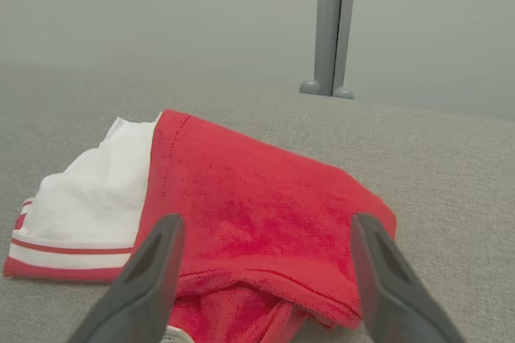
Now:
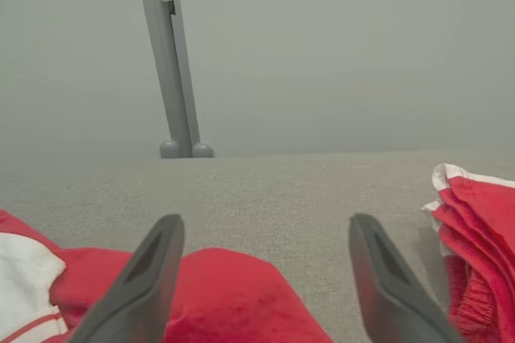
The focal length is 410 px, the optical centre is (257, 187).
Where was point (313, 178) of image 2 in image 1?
[489, 141]
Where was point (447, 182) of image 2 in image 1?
out of view
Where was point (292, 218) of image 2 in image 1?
[470, 177]
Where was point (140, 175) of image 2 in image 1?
[306, 107]
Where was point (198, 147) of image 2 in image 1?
[339, 91]
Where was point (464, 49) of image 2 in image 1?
out of view
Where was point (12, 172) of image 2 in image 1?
[185, 84]
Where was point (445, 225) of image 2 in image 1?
out of view
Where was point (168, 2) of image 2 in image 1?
out of view
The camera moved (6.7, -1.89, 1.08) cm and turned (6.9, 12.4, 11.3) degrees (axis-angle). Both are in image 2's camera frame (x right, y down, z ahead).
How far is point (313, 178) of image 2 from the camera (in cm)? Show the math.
Match in image 1: (489, 141)
Lens distortion: small
With the camera's turn undone = (489, 141) rotated by (-6.9, -12.4, -11.3) degrees = (375, 160)
Shift in x = 375 - 313 = 62 px
Pixels from centre = 375 - 257 = 118 px
Depth = (focal length · move right - pixels from centre · move ahead) / shift = (410 · 6.7 - 118 · 1.08) / 62 = (2747 - 127.44) / 62 = 2619.56 / 62 = 42.3 cm
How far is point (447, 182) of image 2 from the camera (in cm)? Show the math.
Match in image 1: out of view, so can't triangulate
Estimated depth ≈ 29.1 cm
